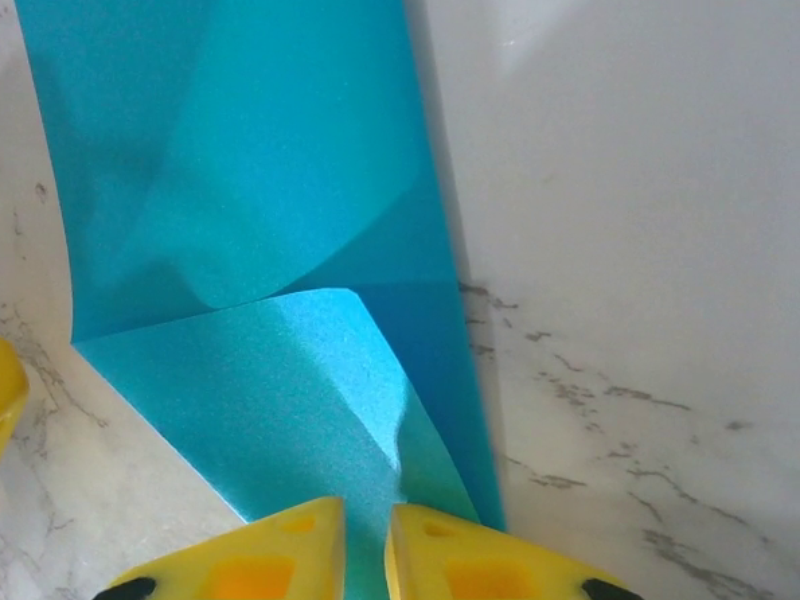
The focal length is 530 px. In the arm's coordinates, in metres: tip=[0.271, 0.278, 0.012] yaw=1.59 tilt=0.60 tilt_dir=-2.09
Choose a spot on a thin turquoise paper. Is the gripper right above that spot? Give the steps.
Thin turquoise paper: pixel (237, 137)
Going straight down, the gripper lands at: (376, 524)
Gap right in the image ≈ -0.028 m
Gap up in the image ≈ 0.069 m
Image right, in the arm's axes = (cos(yaw), sin(yaw)) = (cos(1.59), sin(1.59)) = (-0.019, 1.000)
Image up, in the arm's axes = (-sin(yaw), cos(yaw)) = (-1.000, -0.019)
Move = gap right × image right + gap up × image up = -0.028 × (-0.019, 1.000) + 0.069 × (-1.000, -0.019) = (-0.068, -0.029) m
Target = tip + move = (0.271, 0.278) + (-0.068, -0.029) = (0.203, 0.249) m
Length of the move = √((-0.068)² + (-0.029)²) = 0.074 m
Lined up (within 0.02 m)? 0.074 ≥ 0.02, so no
